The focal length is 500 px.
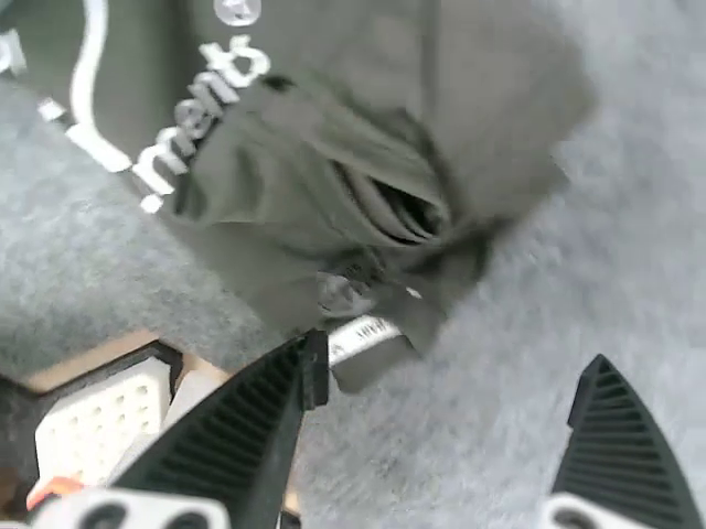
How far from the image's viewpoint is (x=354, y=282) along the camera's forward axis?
0.646 ft

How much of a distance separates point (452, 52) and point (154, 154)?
0.12 m

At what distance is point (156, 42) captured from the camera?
183mm

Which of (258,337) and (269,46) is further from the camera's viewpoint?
(258,337)

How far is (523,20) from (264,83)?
0.10m

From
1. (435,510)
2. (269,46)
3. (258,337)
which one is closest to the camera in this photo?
(269,46)

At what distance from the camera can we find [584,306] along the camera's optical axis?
9.16 inches

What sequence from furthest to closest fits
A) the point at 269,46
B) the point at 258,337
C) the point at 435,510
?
the point at 435,510 > the point at 258,337 > the point at 269,46

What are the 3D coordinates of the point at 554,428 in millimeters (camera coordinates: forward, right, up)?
(253, 96, -83)

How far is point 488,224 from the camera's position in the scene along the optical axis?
212mm

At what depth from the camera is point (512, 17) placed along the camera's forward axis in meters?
0.19

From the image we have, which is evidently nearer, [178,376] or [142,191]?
[142,191]

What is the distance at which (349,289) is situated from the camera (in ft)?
0.65

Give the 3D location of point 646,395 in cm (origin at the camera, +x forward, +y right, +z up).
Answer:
(25.2, 14.3, -6.6)

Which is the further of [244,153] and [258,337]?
[258,337]

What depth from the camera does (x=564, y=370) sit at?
24.3 centimetres

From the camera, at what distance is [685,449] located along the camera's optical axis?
0.870ft

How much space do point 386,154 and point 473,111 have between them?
0.04 meters

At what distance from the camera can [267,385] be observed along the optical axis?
0.346 feet

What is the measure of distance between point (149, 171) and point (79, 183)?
0.03 metres

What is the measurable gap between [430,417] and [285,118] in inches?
6.07

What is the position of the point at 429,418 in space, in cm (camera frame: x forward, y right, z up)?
(24.4, 3.2, -7.5)

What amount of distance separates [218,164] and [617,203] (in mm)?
169
